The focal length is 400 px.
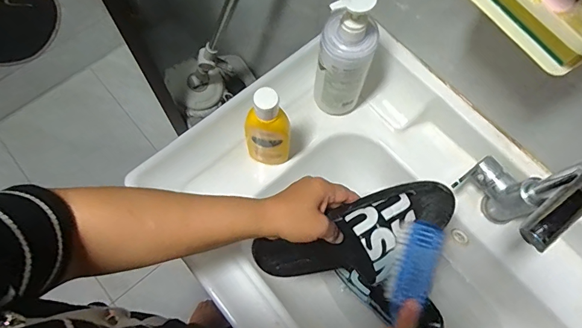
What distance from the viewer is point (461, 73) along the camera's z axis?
61.3 cm

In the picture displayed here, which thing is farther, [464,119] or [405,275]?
[464,119]

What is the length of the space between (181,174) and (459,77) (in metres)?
0.46

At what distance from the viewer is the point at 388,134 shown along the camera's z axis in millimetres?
715

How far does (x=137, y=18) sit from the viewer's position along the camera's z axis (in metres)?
1.65

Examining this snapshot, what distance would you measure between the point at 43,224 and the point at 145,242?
0.289ft

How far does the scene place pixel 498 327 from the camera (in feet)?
2.16

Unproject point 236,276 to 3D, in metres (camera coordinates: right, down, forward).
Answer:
(-0.080, 0.164, 0.591)

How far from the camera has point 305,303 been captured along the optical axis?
2.273ft

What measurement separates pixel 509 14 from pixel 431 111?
0.952 feet

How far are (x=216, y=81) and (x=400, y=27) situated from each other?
0.75 meters

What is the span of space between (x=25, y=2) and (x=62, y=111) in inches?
27.24

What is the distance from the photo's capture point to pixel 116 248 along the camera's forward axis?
1.255ft

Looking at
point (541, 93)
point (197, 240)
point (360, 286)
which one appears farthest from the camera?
point (360, 286)

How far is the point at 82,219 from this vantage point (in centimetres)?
36.8

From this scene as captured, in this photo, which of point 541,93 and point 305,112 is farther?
point 305,112

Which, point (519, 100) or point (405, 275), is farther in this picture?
point (519, 100)

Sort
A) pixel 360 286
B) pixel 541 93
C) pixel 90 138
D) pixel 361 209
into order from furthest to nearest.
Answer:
pixel 90 138 > pixel 360 286 > pixel 541 93 > pixel 361 209

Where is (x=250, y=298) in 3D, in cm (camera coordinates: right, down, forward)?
(-5.8, 19.4, 58.5)

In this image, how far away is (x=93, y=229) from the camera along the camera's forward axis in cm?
37.0

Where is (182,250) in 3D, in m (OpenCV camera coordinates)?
(-0.111, 0.089, 0.415)

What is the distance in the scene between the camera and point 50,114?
5.217 ft

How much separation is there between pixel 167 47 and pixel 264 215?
1.36m
